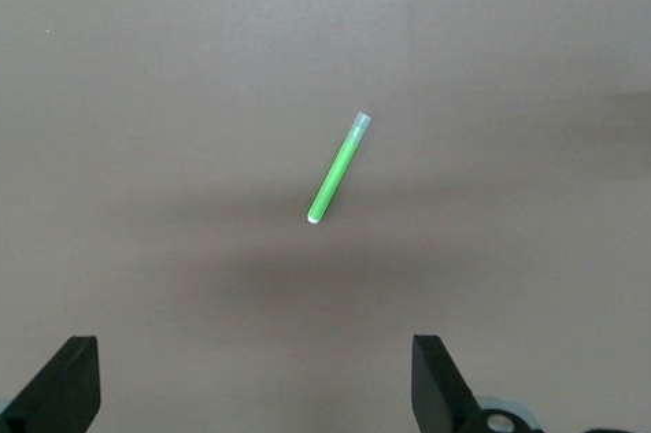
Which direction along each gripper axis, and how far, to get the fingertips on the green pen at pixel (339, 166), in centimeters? Travel 6.2 cm right, 0.4 cm up and 40.7 cm forward.
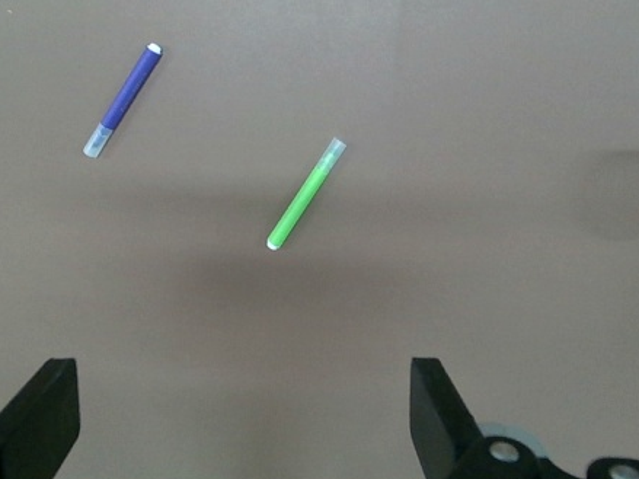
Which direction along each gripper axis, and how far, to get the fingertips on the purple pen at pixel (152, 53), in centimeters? Travel 11.7 cm left, 13.0 cm up and 40.1 cm forward.
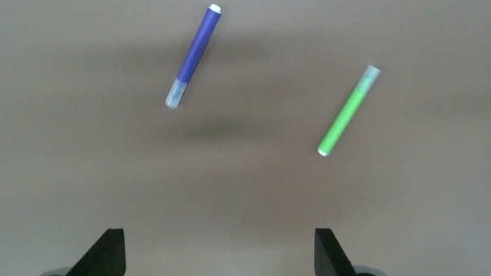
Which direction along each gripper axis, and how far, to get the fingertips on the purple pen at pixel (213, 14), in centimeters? Travel 2.0 cm left, 15.6 cm up and 20.9 cm forward.
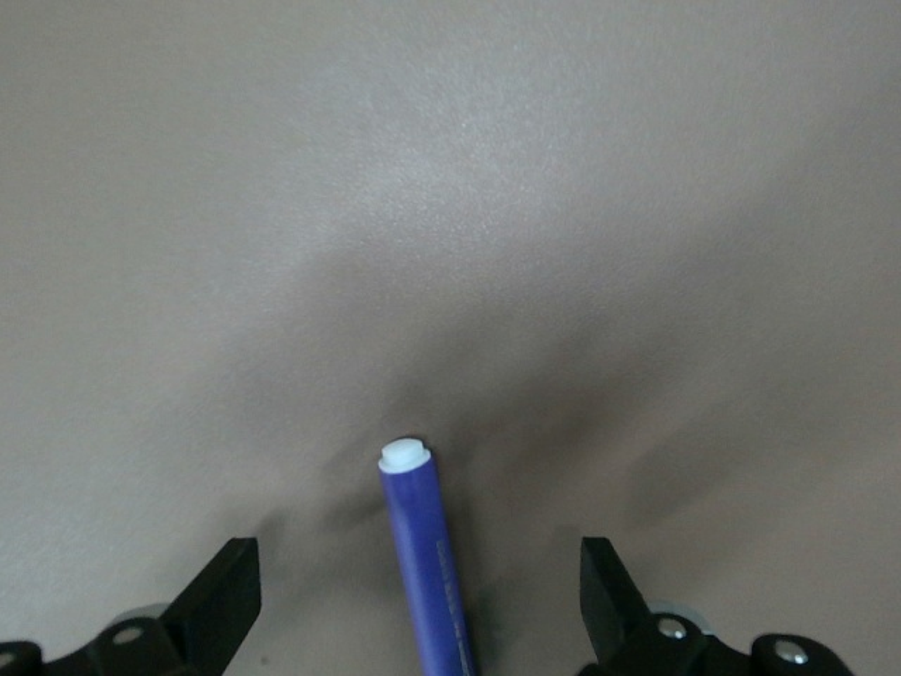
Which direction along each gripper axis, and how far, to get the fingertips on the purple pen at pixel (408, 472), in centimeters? Travel 0.2 cm left, 3.0 cm up and 1.7 cm back.
